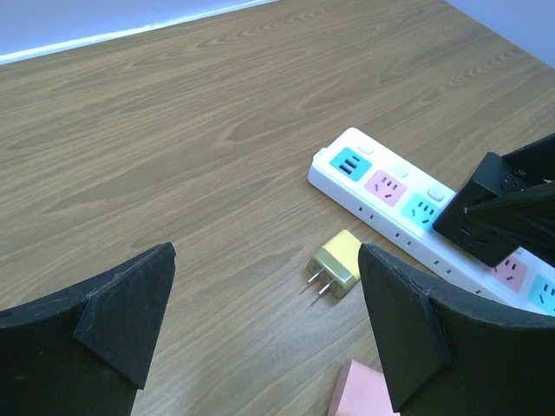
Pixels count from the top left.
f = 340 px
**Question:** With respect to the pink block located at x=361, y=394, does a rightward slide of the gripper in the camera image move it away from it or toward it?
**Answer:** Toward it.

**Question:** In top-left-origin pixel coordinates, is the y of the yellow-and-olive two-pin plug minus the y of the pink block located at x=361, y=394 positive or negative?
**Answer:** Negative.

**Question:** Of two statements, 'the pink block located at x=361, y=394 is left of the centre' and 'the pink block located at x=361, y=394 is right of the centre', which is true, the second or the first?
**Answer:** The second.

